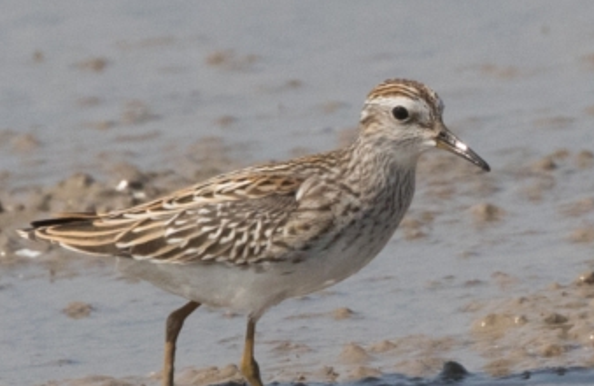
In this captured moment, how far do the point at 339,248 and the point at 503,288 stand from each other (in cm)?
130

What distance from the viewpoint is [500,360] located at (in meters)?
9.12

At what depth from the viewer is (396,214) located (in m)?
9.34

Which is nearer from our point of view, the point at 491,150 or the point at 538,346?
the point at 538,346

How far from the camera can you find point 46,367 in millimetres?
9280

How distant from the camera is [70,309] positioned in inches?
399

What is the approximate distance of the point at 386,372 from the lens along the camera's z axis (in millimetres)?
9042

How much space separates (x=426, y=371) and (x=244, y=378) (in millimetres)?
835

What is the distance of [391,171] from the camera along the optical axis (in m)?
9.32

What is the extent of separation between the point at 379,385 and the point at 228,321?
4.94 feet

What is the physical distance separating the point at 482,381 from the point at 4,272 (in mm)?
3159

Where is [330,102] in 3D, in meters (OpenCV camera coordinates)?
(0.22, -0.60, 13.19)

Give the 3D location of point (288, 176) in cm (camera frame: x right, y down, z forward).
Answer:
(-4, -8, 928)

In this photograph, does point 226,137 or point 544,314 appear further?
point 226,137

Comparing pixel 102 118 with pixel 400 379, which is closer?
pixel 400 379

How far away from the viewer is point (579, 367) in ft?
29.3

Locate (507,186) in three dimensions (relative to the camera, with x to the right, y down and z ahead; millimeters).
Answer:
(1236, -36, 11686)

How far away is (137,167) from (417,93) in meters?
3.27

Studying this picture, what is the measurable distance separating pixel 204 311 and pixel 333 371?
4.78 feet

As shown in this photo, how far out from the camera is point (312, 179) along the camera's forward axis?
922 centimetres

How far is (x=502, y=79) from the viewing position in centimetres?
1349
